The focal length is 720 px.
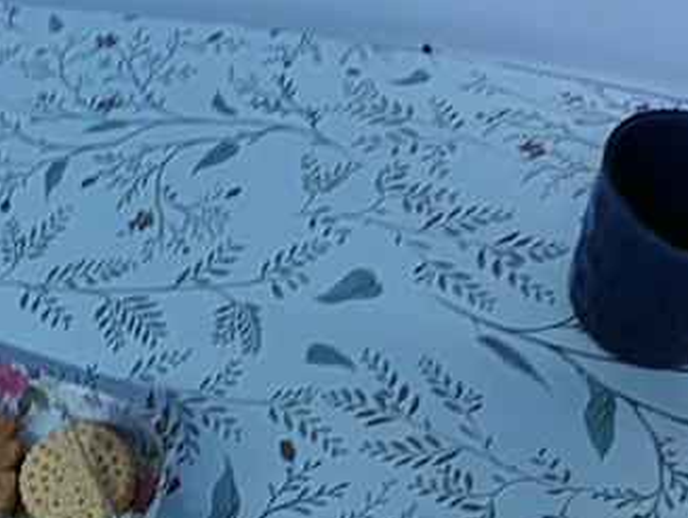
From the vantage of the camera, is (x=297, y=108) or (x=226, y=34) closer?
(x=297, y=108)

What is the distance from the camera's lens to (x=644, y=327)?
0.29 m

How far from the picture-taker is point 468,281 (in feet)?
1.12

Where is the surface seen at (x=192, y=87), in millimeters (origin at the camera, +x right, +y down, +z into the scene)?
(-95, -108, 436)

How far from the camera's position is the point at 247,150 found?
0.40 metres

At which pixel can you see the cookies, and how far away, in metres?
(78,476), 0.260 metres

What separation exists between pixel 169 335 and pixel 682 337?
227 mm

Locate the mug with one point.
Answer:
[680,241]

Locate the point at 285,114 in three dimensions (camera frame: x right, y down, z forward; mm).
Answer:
(-35, -85, 418)

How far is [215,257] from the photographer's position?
349 mm

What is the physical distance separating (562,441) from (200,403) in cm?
15.5

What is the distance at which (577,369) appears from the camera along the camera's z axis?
31.0cm

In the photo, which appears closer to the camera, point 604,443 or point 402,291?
point 604,443

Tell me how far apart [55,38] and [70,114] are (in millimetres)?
97

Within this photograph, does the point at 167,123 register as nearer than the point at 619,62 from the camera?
Yes

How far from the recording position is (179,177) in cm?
38.4

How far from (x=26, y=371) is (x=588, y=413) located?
0.799 ft

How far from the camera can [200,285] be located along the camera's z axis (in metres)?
0.34

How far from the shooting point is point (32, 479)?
10.13 inches
